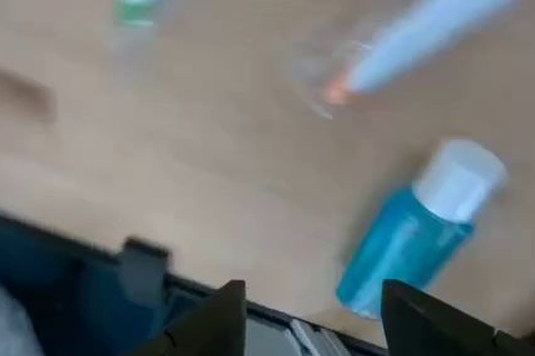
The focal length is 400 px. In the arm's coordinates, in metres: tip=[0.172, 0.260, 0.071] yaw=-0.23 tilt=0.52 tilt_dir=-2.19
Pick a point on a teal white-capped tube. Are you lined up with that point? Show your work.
Teal white-capped tube: pixel (416, 243)
Spot straight below the gripper: (343, 134)
Gap right in the picture: about 0.037 m
Gap up in the picture: about -0.038 m
Picture right, in the arm's axes = (cos(yaw), sin(yaw)) = (cos(-0.23), sin(-0.23)) = (0.974, -0.228)
Picture up, in the arm's axes = (-sin(yaw), cos(yaw)) = (0.228, 0.974)
Move = gap right * picture right + gap up * picture up = 0.037 * (0.974, -0.228) + (-0.038) * (0.228, 0.974) = (0.027, -0.045) m
New position = tip + move = (0.172, 0.260) + (0.027, -0.045) = (0.199, 0.215) m
Distance to move = sqrt(0.027^2 + (-0.045)^2) = 0.052 m
Lined up (within 0.02 m)? 0.052 >= 0.02, so no
